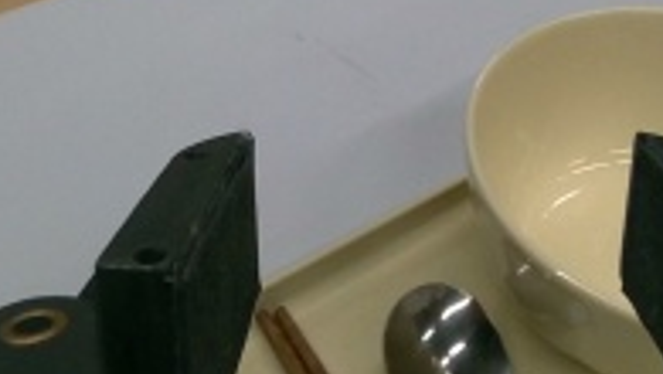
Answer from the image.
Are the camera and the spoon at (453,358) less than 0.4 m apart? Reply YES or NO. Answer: YES.
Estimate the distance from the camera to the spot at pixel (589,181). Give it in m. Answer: I'd say 0.265 m.
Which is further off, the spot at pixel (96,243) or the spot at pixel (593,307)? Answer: That would be the spot at pixel (96,243).
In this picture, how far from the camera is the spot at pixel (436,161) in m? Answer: Approximately 0.281 m.
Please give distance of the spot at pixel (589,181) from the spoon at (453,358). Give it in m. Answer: Just about 0.099 m.
